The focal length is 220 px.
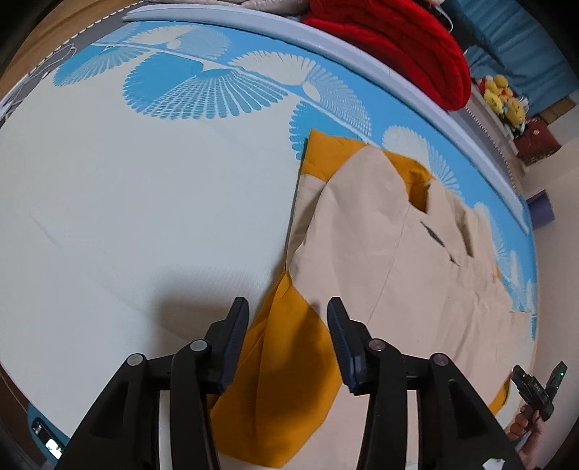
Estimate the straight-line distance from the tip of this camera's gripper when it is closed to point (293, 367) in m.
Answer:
0.047

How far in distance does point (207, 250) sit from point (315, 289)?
4.00 inches

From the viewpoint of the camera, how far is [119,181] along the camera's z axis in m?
0.174

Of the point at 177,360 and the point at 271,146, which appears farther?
the point at 271,146

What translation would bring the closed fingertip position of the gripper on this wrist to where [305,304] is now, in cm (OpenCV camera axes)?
(1.2, 0.6, 1.8)

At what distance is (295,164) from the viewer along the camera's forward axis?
24.7 cm

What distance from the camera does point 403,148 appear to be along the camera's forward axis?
1.114 ft

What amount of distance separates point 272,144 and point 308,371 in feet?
0.774

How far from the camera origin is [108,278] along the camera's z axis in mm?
152

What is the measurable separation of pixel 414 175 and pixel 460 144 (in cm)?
42.3

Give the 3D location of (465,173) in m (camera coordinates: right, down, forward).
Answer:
(0.471, -0.192, 0.431)

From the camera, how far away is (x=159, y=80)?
0.220 metres

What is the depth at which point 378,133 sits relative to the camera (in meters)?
0.325

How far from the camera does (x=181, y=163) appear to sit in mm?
203

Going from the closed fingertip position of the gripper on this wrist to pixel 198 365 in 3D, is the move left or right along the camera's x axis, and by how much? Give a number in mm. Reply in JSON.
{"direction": "left", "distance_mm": 32}

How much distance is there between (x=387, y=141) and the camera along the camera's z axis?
0.327 m

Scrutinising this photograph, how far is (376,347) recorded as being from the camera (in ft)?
0.245

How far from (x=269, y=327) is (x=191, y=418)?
10.4cm

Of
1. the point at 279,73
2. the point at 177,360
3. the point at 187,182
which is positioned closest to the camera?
the point at 177,360

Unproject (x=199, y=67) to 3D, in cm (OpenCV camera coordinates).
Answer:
(-14.0, -28.2, 24.8)

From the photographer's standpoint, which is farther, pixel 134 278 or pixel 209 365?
pixel 134 278

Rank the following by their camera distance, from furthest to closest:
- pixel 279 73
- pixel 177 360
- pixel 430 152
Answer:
pixel 430 152
pixel 279 73
pixel 177 360

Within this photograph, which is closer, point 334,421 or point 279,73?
point 334,421

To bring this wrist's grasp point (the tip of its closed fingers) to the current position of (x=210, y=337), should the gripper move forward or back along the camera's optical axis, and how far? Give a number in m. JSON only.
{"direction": "back", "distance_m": 0.047}

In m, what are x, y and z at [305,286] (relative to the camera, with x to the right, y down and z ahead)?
(0.012, 0.029, 0.153)

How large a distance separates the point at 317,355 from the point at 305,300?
0.039 metres

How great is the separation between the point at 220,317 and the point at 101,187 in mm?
183
